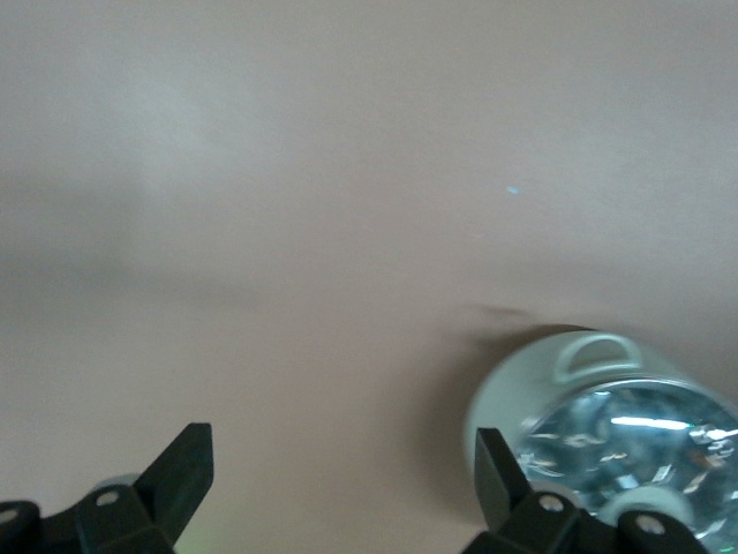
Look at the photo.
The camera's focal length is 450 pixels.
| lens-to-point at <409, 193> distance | 485mm |
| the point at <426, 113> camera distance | 468mm |
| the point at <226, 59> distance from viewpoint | 461mm |
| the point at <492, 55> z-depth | 455mm |
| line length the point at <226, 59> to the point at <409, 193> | 236mm |
